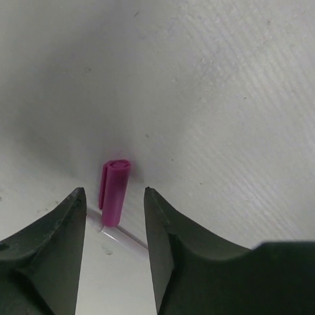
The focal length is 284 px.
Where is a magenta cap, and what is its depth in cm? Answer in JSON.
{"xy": [114, 190], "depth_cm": 15.4}
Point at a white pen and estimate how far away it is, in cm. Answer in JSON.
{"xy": [123, 238], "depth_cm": 17.8}
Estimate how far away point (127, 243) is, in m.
0.180
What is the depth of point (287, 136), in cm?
13.7
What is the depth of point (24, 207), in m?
0.175
